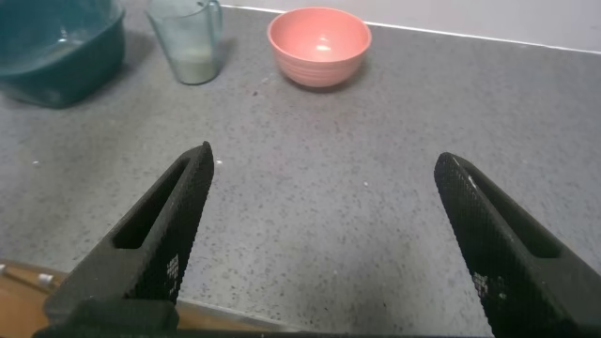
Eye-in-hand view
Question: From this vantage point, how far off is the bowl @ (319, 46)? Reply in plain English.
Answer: Maybe 50cm.

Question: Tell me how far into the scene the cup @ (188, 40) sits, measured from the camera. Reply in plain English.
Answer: 41cm, roughly.

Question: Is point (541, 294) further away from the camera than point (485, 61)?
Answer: No

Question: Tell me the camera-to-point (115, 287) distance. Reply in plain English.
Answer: Approximately 7cm.

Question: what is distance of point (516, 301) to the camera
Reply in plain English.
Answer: 8cm or so.

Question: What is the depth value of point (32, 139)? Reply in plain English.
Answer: Estimated at 40cm.

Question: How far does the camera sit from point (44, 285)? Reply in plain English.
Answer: It's 28cm away.

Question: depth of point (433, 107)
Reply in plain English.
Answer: About 45cm from the camera.

